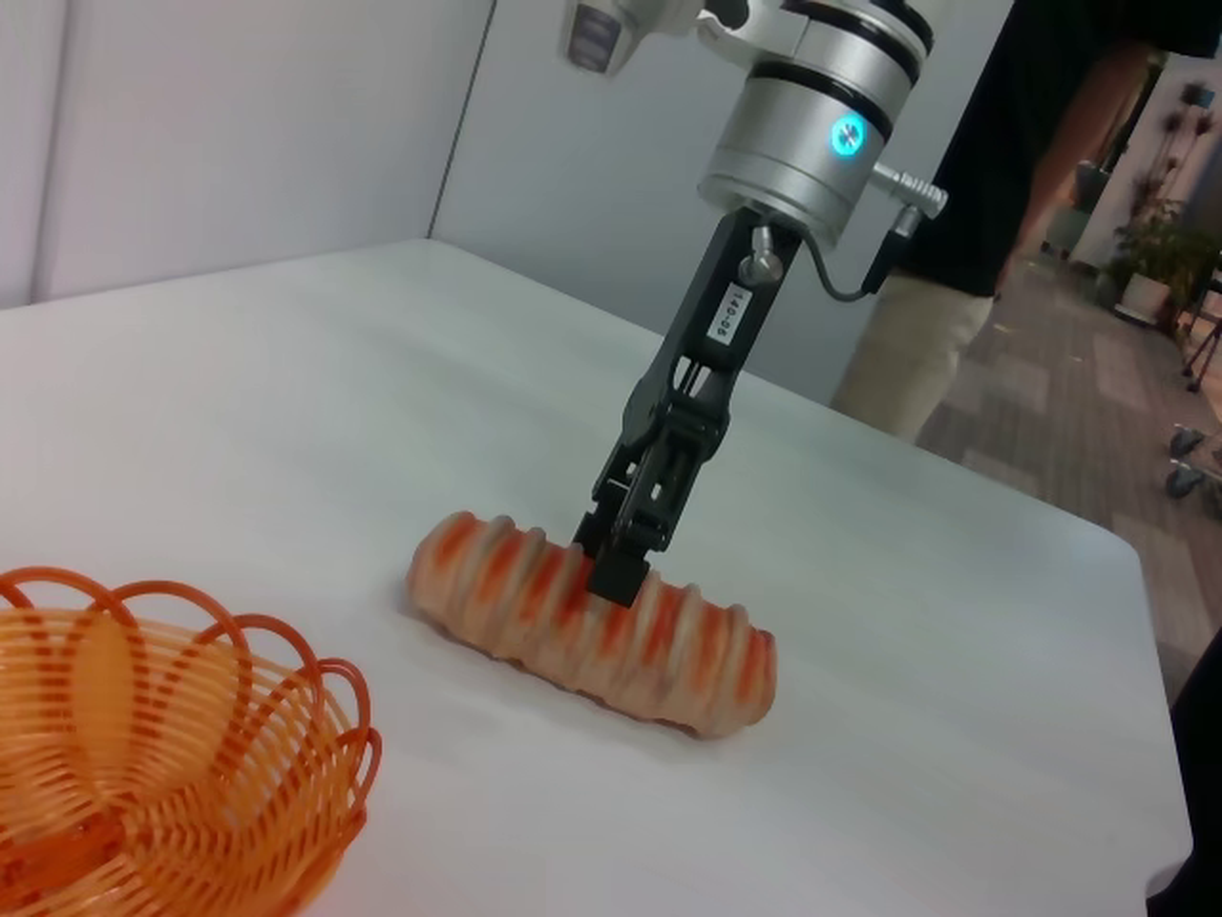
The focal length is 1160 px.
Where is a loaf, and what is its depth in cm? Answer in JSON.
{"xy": [676, 658], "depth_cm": 40.3}
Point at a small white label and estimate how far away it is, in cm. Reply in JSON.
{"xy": [736, 300], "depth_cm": 37.1}
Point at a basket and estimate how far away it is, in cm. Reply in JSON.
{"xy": [180, 772], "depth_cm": 29.7}
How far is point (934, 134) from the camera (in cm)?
83.6
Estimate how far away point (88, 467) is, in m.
0.452
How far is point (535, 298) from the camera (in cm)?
85.0
